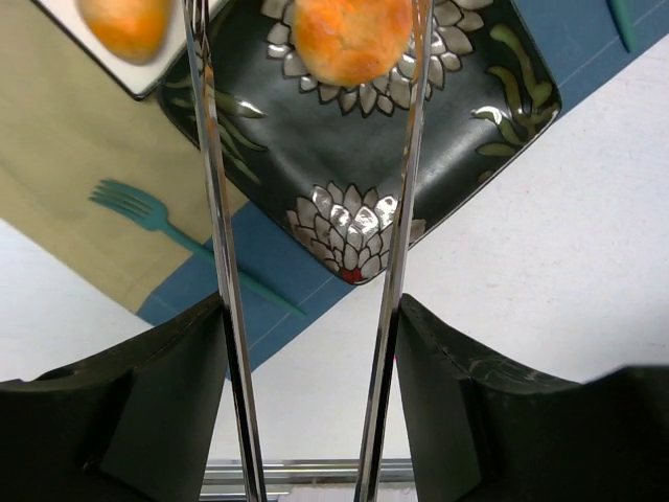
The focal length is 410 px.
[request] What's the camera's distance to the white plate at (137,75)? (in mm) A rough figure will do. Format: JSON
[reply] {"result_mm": 230}
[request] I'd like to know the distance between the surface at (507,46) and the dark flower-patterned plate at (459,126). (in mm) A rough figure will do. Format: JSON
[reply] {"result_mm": 54}
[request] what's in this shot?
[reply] A gripper with two long metal fingers is over a table set with orange-brown bread-like items on plates, a teal fork and a blue and tan cloth.
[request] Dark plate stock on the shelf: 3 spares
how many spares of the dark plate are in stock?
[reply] There are 3 spares in stock.
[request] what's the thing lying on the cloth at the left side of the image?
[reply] It's a teal fork.
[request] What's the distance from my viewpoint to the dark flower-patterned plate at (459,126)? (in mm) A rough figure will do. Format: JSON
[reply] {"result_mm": 277}
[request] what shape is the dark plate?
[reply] It's square with rounded corners.
